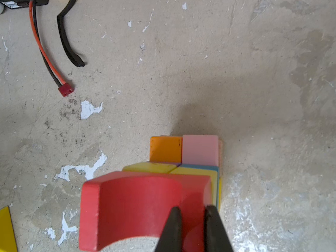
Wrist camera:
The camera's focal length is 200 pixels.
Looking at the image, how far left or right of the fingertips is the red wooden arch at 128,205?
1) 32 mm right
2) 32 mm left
2
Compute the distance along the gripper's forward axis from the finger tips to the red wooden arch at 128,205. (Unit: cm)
1.0 cm
